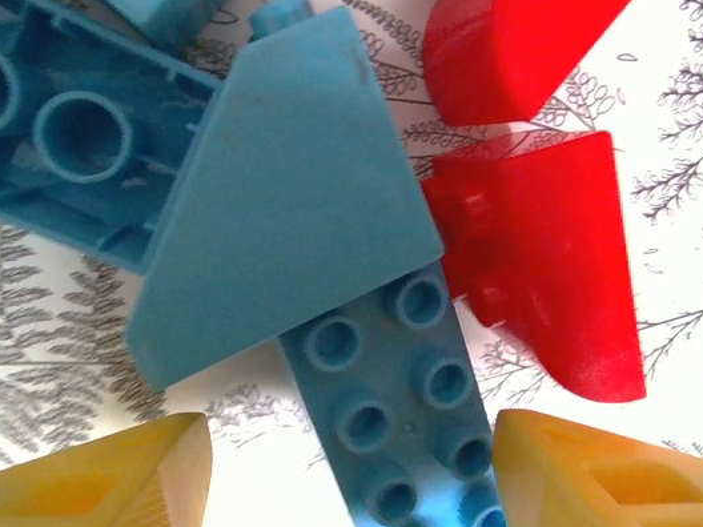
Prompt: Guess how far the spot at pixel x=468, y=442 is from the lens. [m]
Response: around 0.097 m

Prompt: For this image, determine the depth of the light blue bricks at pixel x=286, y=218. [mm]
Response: around 72 mm

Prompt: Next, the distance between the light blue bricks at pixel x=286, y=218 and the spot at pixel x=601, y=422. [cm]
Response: around 10.2 cm

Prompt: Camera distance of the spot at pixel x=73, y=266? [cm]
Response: around 9.8 cm

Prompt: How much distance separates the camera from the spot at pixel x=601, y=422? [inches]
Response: around 5.1 in

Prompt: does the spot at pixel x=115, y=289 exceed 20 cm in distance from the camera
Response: no

